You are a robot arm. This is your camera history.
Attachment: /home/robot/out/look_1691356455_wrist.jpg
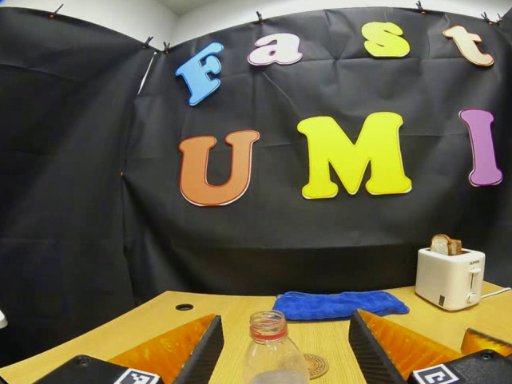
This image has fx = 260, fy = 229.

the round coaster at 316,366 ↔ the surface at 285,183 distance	575 mm
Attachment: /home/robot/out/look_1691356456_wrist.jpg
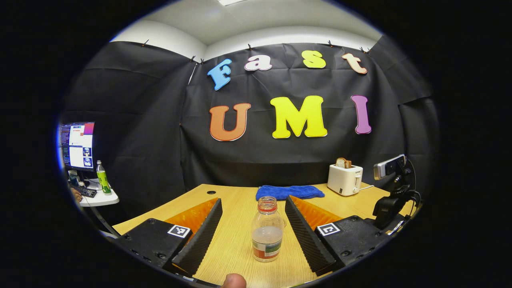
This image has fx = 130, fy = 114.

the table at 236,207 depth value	525 mm
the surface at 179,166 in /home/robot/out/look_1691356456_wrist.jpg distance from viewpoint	808 mm
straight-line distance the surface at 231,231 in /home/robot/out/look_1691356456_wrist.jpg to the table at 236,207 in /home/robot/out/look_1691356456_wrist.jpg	185 mm
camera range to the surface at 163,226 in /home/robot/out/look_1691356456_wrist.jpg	62 mm
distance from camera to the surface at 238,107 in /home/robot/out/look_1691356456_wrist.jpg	821 mm
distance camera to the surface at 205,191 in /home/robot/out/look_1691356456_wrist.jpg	703 mm
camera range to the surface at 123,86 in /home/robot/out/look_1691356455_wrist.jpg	953 mm
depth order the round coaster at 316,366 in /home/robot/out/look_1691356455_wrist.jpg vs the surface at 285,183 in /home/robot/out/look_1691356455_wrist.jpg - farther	the surface at 285,183 in /home/robot/out/look_1691356455_wrist.jpg
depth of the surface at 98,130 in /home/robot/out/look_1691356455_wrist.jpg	842 mm
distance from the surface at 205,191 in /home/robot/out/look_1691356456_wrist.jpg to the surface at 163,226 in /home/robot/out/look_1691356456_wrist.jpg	718 mm
